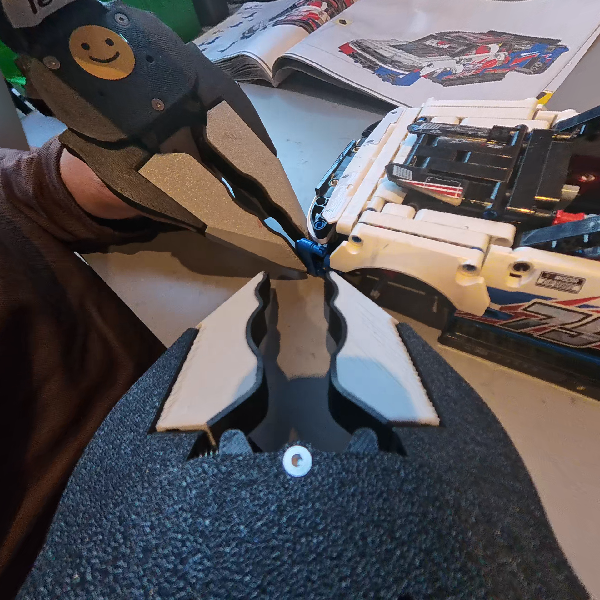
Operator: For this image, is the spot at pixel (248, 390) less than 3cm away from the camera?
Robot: no
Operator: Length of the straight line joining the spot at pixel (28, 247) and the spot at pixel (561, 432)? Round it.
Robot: 34cm
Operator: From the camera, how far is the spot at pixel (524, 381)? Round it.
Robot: 12cm
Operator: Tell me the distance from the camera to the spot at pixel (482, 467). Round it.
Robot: 5cm
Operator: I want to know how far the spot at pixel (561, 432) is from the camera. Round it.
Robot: 11cm
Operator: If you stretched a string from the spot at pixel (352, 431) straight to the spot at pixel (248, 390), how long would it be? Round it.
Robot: 3cm
